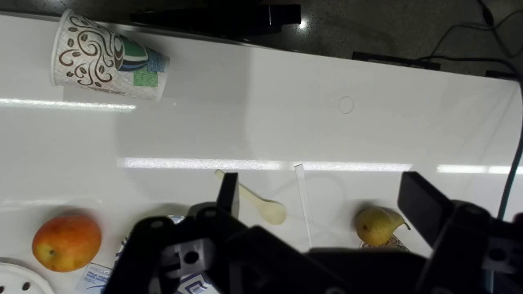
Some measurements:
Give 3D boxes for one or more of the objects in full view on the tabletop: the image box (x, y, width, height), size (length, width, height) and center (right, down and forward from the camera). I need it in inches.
- patterned paper cup: [51, 9, 119, 91]; [4.3, 2.9, 3.3]; [-6.7, -4.0, 14.1] in

